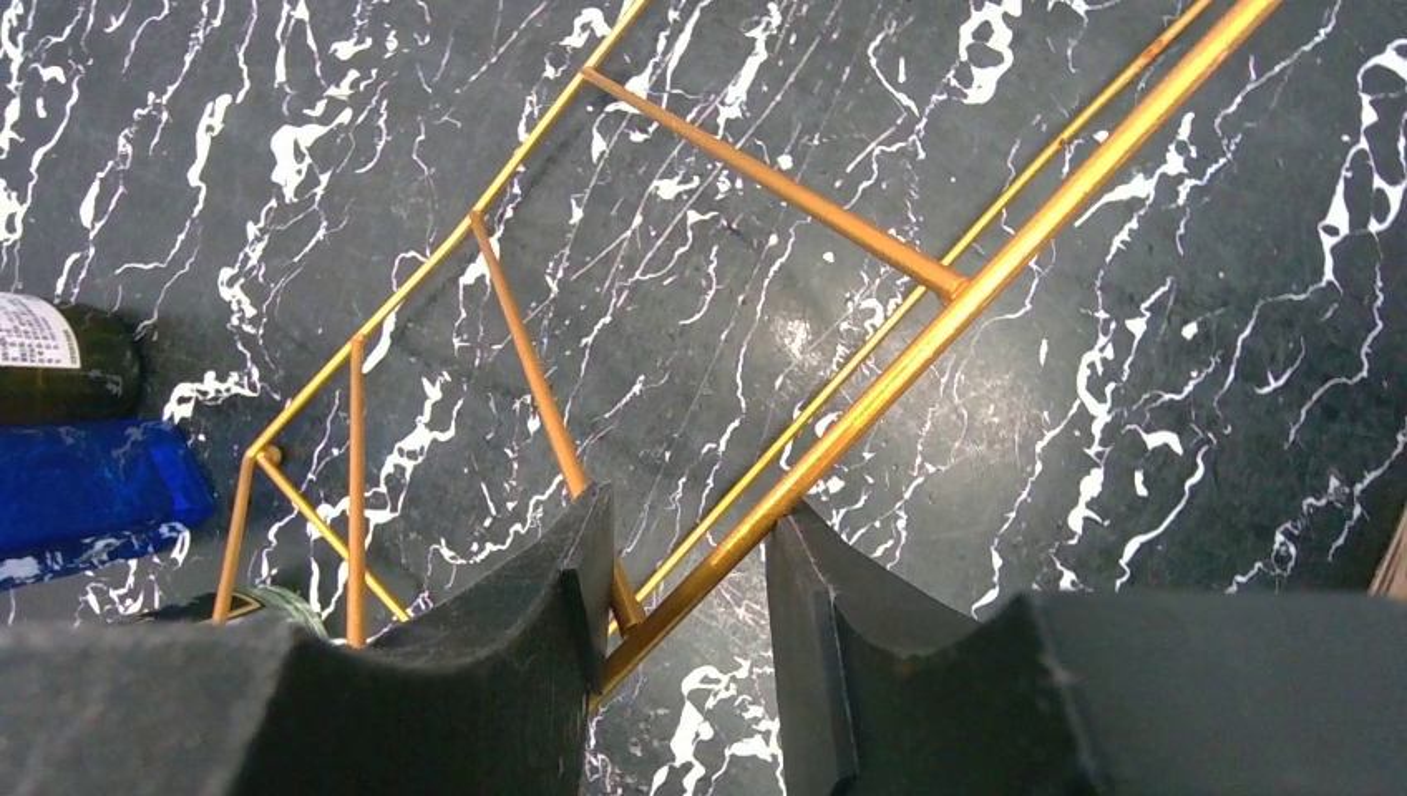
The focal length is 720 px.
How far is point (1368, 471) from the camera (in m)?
0.29
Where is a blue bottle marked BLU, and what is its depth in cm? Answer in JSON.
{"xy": [105, 488], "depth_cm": 34.2}
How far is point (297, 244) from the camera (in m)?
0.38
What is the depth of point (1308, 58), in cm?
29.4
